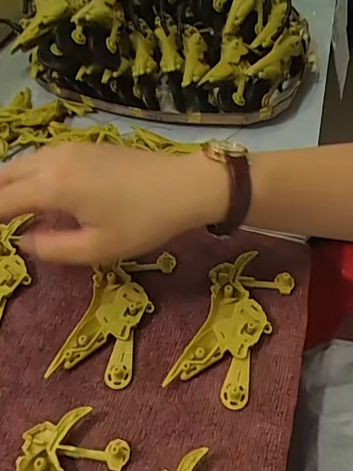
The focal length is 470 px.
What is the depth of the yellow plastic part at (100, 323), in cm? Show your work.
Opposite edges: (166, 251), (112, 389)
Physical size ≈ 10.0 cm
Size in pixels = √((166 − 112)² + (389 − 251)²) = 148 px
Distance from the camera = focal length × physical size / size in pixels = 470 × 10.0 / 148 = 31.8 cm
